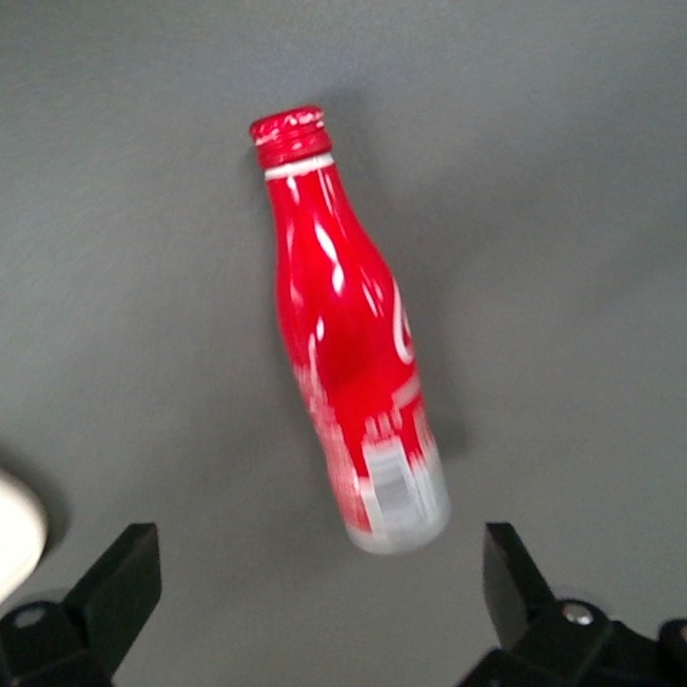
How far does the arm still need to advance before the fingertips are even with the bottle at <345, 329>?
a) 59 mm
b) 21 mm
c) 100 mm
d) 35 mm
a)
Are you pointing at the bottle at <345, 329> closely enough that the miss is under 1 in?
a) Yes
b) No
b)
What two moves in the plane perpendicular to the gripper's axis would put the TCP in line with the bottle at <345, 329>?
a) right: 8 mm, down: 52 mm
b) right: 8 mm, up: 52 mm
b)
